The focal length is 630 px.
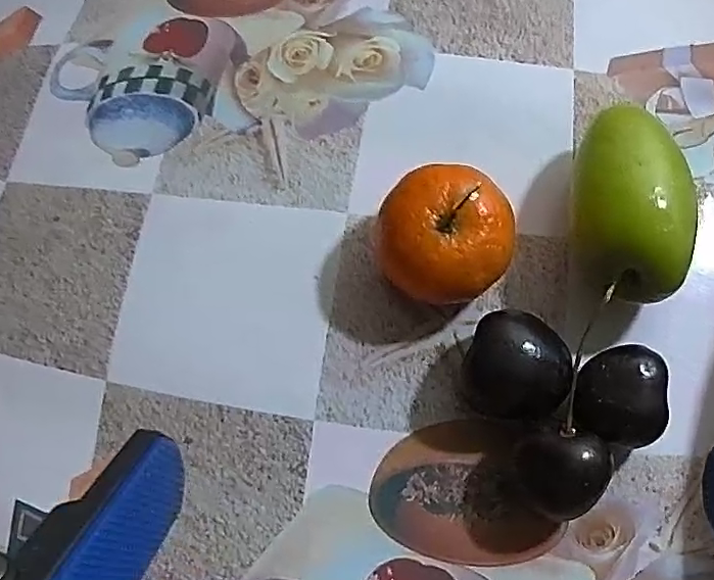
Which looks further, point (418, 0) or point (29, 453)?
point (418, 0)

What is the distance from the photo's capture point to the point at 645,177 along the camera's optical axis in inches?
5.67

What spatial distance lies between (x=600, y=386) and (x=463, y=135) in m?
0.090

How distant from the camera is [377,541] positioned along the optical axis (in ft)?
0.523

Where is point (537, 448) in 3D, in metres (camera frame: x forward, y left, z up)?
(0.143, -0.043, -0.039)

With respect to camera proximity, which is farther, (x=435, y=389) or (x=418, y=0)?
(x=418, y=0)

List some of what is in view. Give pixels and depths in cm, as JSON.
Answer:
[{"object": "green mango", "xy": [632, 200], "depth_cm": 14.3}, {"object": "tangerine", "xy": [442, 233], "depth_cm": 15.3}]

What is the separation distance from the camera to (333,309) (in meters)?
0.180

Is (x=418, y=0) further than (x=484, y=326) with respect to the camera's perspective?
Yes

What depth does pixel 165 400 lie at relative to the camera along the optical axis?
0.178m

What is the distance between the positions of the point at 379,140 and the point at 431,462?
0.099m

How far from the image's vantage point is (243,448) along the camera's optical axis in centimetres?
17.1

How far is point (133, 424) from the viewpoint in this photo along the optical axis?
0.580 feet

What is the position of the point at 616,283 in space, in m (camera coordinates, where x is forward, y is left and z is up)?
(0.151, -0.066, 0.001)

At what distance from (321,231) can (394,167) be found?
30 mm

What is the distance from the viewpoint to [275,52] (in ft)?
0.680

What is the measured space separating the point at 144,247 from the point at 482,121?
11.5 cm

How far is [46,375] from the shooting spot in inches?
7.27
